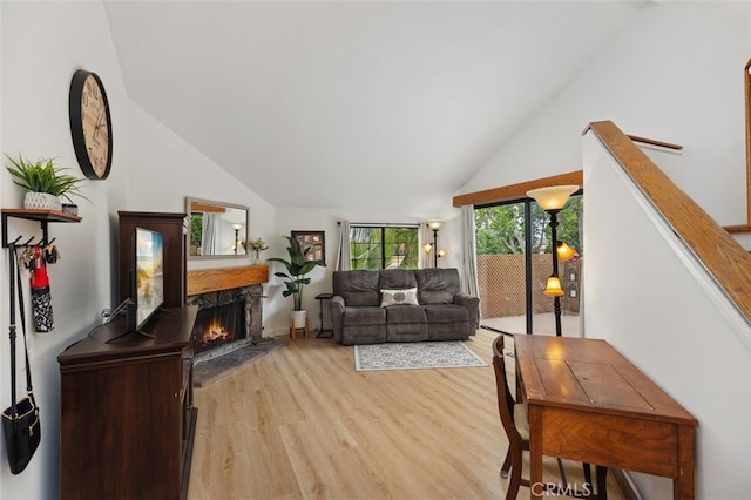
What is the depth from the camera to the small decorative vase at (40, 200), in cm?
110.3
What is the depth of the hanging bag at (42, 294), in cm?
119.2
